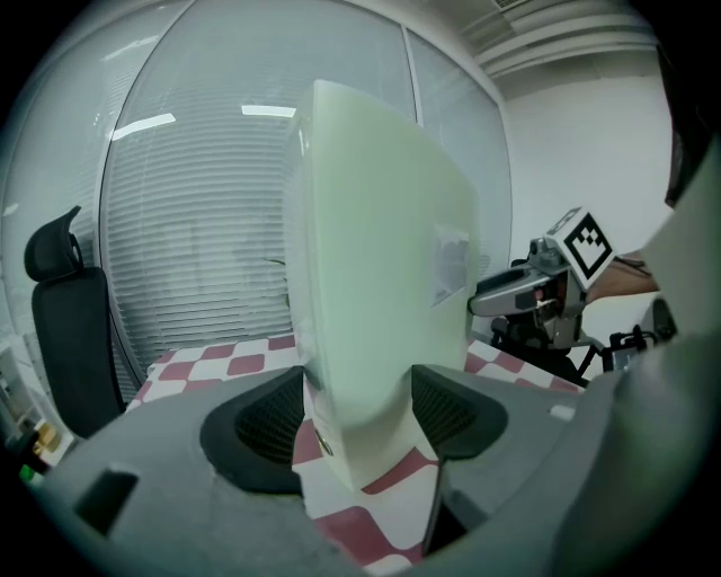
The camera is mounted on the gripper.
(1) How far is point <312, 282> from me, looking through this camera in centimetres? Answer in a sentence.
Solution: The camera's distance to point <312, 282> comes out to 6.2 cm.
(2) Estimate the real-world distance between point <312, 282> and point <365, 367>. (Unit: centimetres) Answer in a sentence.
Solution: Going straight from point <312, 282> to point <365, 367> covers 5.0 cm.
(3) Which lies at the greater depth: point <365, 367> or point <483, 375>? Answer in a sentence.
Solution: Between point <365, 367> and point <483, 375>, the object deeper in the scene is point <483, 375>.
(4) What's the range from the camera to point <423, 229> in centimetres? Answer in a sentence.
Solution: Measured from the camera, point <423, 229> is 9.6 cm away.
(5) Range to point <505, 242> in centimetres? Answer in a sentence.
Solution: The distance from the camera to point <505, 242> is 106.1 cm.
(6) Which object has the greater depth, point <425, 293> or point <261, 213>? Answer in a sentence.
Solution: Measured from the camera, the farther of point <425, 293> and point <261, 213> is point <261, 213>.
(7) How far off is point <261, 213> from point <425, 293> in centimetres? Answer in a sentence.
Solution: Point <425, 293> and point <261, 213> sit about 47.3 cm from each other.
